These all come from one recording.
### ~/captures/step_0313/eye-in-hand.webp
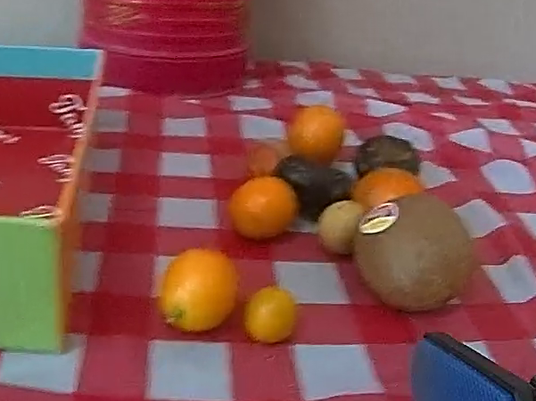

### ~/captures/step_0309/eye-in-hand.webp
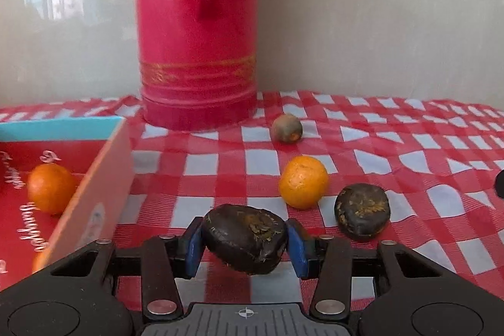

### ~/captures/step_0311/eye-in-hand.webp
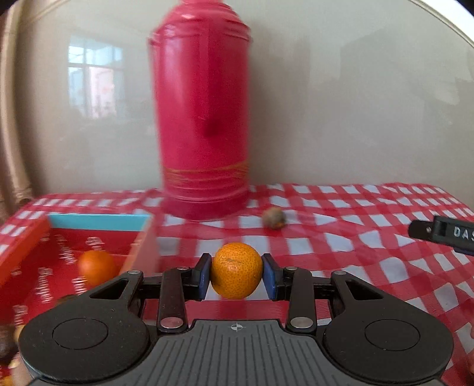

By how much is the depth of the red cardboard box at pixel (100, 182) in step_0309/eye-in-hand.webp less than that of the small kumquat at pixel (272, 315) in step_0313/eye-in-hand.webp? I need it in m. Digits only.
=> 0.092
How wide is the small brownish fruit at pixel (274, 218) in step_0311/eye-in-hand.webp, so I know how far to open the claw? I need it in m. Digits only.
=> 0.034
